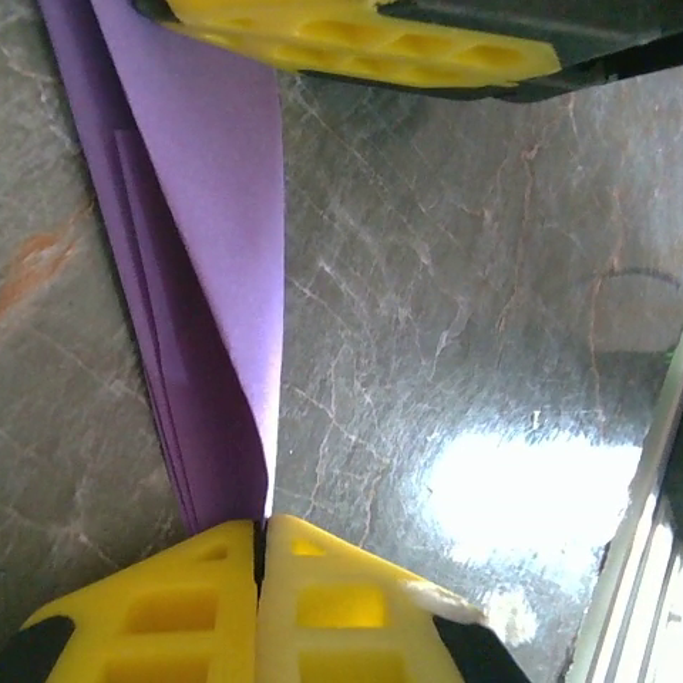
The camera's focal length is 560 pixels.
Query: would 4 cm of forward travel leave the gripper short of the narrow layered strip at pixel (x=195, y=228)
Write 1 for yes and 0 for no.
Result: 0
Query: left shift needed to align gripper with the narrow layered strip at pixel (x=195, y=228)? Write 1 for yes and 0 for no.
Result: 1
